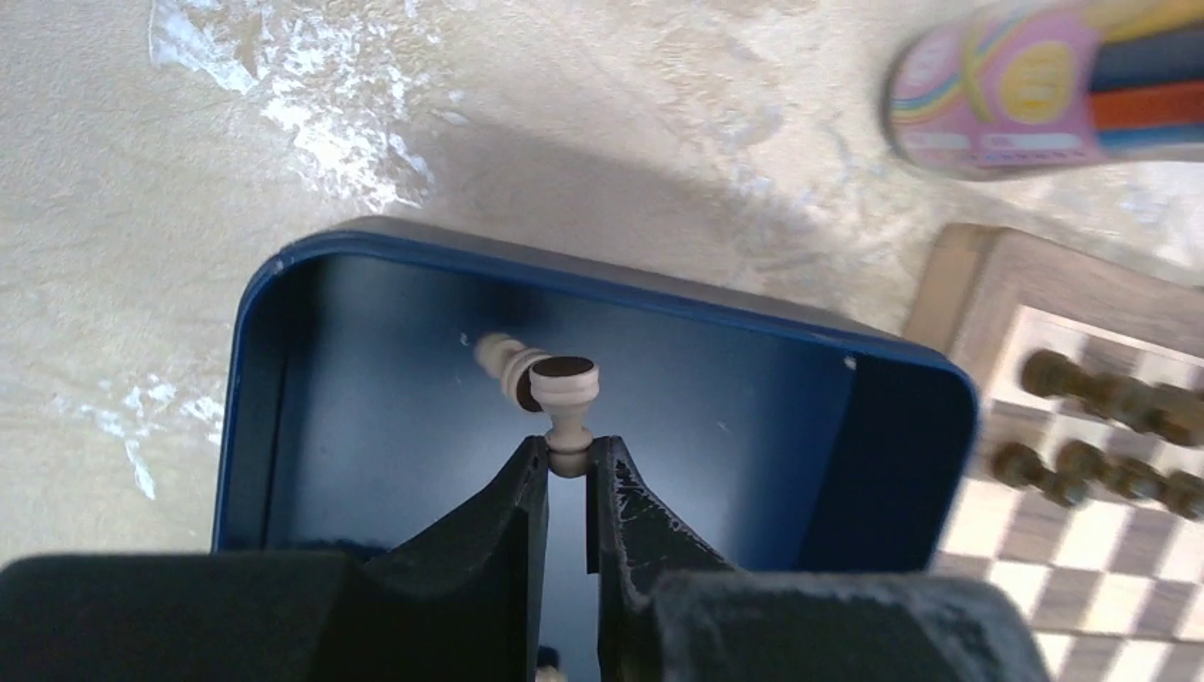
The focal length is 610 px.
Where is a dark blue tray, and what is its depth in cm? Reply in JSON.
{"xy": [791, 418], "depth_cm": 21.7}
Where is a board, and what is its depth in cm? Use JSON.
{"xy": [1096, 564], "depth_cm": 24.5}
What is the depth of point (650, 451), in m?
0.206
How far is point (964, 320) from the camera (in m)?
0.199
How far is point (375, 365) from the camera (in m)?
0.176
